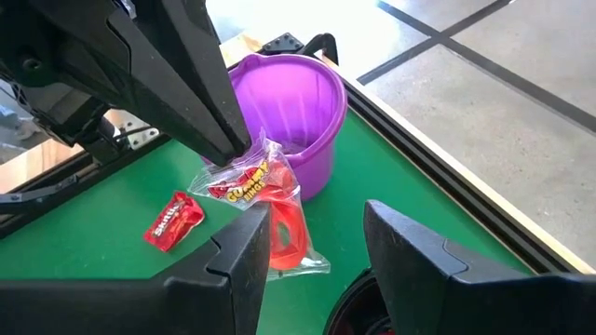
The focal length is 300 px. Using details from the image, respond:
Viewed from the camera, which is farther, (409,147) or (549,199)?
(549,199)

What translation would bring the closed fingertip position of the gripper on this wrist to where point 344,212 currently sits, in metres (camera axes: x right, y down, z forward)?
(0.049, 0.041, 0.271)

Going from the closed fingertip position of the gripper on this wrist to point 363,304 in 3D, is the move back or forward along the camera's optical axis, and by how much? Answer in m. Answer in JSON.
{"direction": "forward", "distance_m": 0.130}

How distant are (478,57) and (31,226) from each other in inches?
75.83

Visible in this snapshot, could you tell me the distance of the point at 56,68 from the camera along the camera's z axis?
0.10m

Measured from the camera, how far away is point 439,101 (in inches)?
58.91

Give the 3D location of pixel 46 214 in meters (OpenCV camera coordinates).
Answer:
(-0.404, 0.079, 0.483)

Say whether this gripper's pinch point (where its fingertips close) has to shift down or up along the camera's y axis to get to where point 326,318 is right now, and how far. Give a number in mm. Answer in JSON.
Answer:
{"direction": "down", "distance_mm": 143}

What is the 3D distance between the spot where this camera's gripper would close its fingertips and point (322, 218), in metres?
0.28

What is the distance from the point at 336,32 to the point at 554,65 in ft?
3.94

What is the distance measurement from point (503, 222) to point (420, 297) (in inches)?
12.67

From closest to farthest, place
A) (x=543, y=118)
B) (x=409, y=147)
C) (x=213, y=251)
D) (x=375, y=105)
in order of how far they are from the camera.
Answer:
1. (x=213, y=251)
2. (x=409, y=147)
3. (x=375, y=105)
4. (x=543, y=118)

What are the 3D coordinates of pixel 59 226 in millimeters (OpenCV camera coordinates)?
(-367, 95, 464)

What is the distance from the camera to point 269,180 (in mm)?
118

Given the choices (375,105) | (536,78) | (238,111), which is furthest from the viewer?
(536,78)

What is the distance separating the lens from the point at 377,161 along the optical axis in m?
0.41

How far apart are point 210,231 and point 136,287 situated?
38.8cm

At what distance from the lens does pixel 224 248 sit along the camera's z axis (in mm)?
69

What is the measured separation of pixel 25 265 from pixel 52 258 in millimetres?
43

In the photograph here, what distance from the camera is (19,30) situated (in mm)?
86

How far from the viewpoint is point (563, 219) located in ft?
3.54

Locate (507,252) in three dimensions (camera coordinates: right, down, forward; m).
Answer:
(0.221, 0.092, 0.316)

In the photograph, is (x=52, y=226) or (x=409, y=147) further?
(x=52, y=226)

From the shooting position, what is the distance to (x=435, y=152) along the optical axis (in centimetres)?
38.7

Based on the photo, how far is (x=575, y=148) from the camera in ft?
4.00

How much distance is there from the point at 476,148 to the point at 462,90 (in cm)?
36.1

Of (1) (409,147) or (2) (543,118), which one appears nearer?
(1) (409,147)
